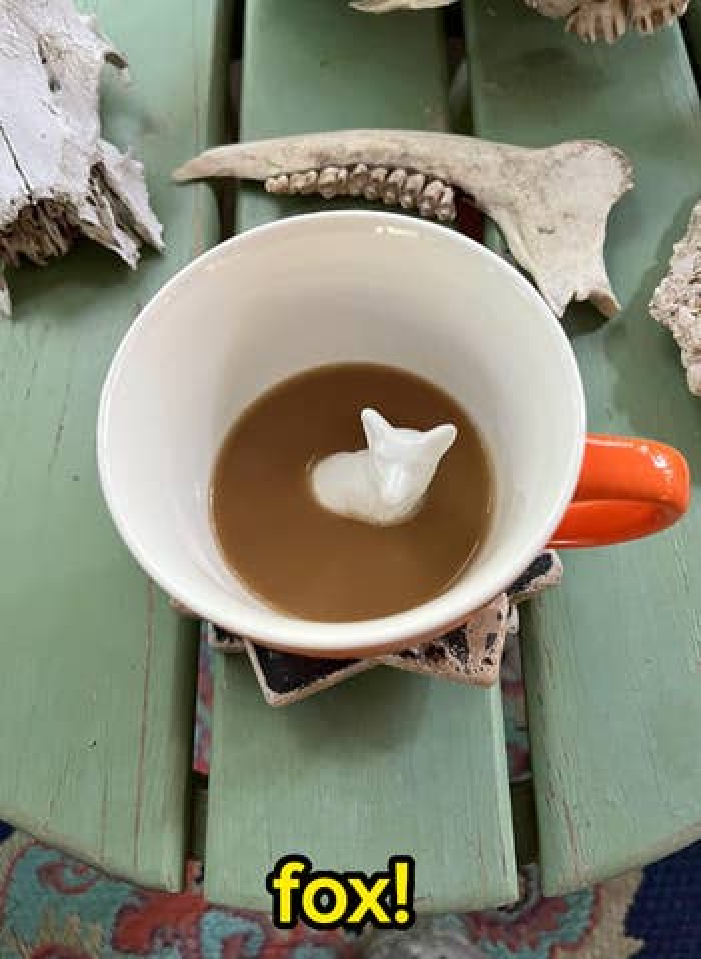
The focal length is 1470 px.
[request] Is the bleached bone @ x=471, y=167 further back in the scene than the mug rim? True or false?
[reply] True
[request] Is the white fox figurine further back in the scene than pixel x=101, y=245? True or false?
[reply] False
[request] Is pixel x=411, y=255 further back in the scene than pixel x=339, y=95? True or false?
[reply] False
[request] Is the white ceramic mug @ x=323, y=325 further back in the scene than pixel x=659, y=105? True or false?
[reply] False
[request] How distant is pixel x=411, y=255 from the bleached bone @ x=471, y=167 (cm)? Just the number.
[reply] 9.1
